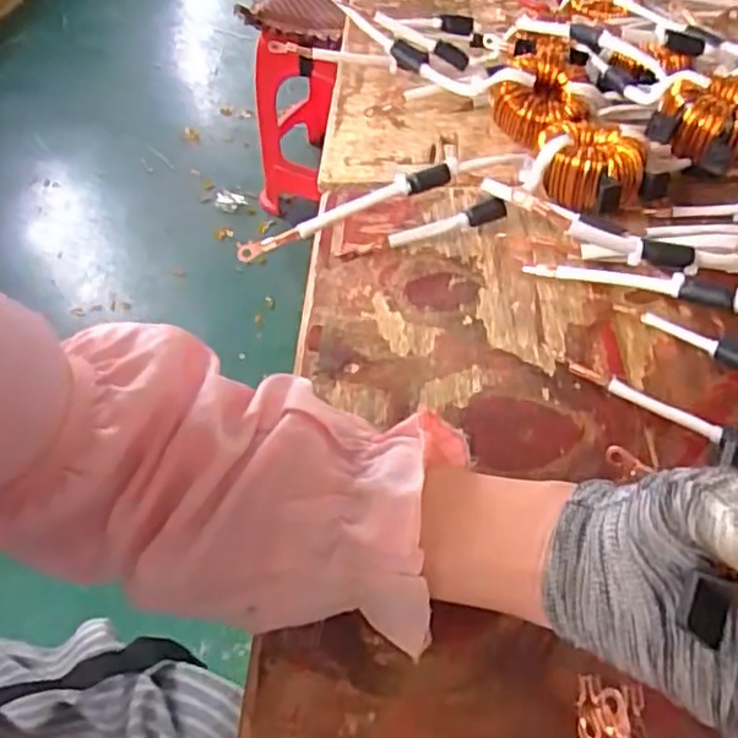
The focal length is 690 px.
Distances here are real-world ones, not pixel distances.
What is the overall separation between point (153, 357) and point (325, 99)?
153.6 centimetres

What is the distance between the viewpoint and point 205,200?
62.67 inches

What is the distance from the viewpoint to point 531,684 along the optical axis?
309mm

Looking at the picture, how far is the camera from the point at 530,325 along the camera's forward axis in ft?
1.405

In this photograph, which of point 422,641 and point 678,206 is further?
point 678,206

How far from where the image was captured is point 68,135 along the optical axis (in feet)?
6.054

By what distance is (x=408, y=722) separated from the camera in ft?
0.997

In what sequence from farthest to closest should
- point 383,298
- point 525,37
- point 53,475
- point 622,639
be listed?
1. point 525,37
2. point 383,298
3. point 53,475
4. point 622,639

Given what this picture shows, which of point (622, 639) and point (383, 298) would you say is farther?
point (383, 298)

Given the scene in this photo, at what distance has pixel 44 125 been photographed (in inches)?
73.38

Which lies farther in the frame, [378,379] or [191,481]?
[378,379]

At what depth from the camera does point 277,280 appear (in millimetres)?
1458

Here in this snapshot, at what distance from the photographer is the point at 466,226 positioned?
1.550 feet

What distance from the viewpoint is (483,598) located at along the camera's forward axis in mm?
294

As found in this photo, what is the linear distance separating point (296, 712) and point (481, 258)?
0.284m

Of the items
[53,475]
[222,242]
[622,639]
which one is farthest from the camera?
[222,242]

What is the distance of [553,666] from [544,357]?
16.7cm

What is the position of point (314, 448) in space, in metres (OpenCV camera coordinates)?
(-0.022, 0.031, 0.299)

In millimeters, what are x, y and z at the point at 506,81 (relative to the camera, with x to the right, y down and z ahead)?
(108, -226, 510)

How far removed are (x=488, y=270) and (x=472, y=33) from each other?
274 millimetres

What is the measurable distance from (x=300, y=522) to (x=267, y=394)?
6.6 centimetres

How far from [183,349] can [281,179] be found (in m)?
1.208

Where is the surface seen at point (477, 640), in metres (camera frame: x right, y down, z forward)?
(0.049, 0.117, 0.321)
